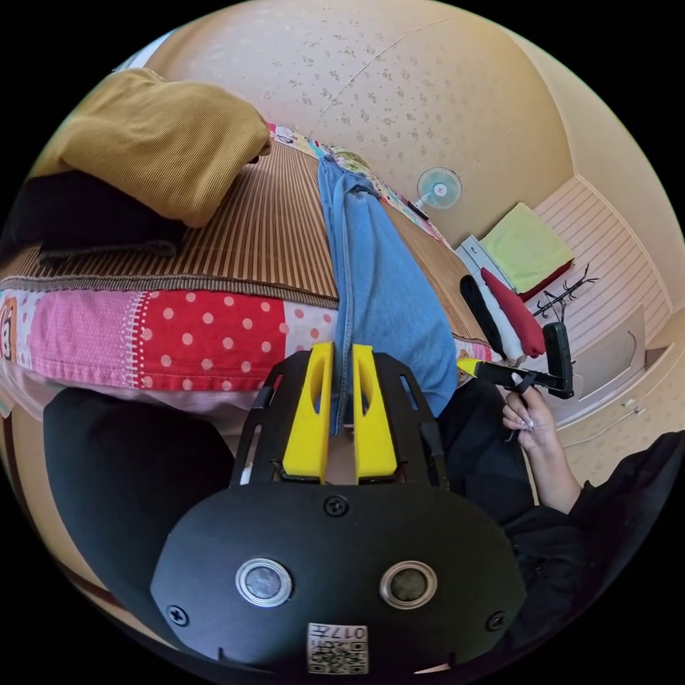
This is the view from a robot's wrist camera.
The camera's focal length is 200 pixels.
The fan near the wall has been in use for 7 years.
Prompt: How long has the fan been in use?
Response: The fan has been in use for 7 years.

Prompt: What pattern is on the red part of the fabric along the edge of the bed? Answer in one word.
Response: Dots

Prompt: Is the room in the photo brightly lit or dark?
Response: The room is brightly lit.

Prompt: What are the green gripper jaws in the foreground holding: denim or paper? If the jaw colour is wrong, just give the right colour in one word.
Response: Yellow

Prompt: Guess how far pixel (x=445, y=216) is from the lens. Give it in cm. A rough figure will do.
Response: 166 centimeters

